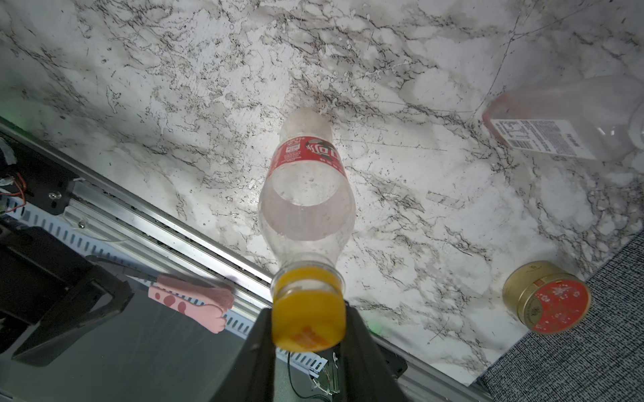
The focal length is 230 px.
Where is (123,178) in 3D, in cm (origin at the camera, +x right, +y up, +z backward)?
(-26.7, 2.1, -31.7)

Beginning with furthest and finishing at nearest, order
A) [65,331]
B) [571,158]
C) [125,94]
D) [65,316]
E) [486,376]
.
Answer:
[486,376]
[571,158]
[125,94]
[65,316]
[65,331]

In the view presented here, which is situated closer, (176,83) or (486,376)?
(176,83)

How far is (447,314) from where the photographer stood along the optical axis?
1.255 feet

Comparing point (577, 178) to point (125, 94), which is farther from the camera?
point (577, 178)

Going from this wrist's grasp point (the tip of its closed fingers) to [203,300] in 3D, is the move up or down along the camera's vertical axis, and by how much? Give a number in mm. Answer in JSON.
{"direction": "down", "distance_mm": 93}

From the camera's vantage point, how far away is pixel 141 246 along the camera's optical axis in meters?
0.345

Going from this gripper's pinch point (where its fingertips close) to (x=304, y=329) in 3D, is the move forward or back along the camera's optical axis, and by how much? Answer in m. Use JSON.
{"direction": "back", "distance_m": 0.023}

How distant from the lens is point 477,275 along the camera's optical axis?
0.362 meters

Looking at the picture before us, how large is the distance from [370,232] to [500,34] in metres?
0.281

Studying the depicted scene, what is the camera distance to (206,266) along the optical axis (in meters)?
0.358

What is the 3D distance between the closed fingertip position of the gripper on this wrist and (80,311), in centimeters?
19.6

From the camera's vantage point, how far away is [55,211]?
0.322m

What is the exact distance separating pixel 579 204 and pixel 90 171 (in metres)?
0.704

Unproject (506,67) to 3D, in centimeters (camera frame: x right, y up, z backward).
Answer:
(24.0, 14.8, -28.0)

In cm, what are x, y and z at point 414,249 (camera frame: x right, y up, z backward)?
(15.6, -7.9, -34.9)

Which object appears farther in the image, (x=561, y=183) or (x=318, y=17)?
(x=561, y=183)

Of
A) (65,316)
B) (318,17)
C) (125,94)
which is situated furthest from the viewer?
(125,94)

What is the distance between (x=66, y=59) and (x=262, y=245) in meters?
0.327

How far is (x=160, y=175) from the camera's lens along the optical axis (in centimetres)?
31.5

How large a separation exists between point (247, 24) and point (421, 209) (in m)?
0.321

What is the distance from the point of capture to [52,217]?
33.2 centimetres

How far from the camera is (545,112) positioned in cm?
21.3

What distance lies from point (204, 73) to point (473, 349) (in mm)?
596

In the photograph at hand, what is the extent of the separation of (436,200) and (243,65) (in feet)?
1.023

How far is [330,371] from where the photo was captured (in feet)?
1.361

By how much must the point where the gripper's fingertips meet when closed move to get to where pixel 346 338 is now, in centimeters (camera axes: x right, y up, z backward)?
(1.1, 0.3, 1.5)
